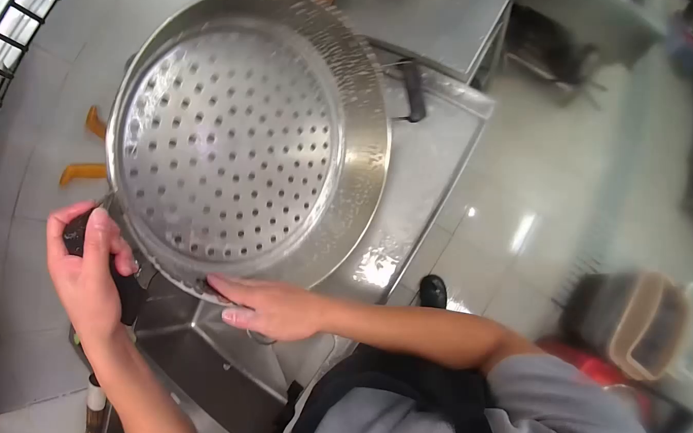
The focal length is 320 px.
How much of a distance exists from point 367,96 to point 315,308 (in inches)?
13.78

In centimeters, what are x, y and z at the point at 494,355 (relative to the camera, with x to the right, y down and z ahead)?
(17.5, 15.8, 31.6)

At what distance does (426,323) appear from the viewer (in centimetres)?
34.0

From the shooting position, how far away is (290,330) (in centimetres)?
32.6

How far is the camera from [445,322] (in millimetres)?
336

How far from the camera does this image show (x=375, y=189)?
0.530m

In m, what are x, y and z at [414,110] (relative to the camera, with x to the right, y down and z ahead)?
(0.112, -0.177, 0.496)

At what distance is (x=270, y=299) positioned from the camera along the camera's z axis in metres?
0.338

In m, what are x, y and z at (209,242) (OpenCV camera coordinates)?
(-0.203, 0.036, 0.439)

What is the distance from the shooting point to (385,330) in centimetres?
34.1

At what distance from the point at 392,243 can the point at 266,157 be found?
0.857 ft

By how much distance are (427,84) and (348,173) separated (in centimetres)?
24.1

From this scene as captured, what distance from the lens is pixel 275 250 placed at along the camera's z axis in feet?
1.741

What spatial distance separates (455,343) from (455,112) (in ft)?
1.405

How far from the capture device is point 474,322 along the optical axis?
33.5 centimetres

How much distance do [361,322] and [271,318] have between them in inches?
3.92

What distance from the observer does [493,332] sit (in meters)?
0.323
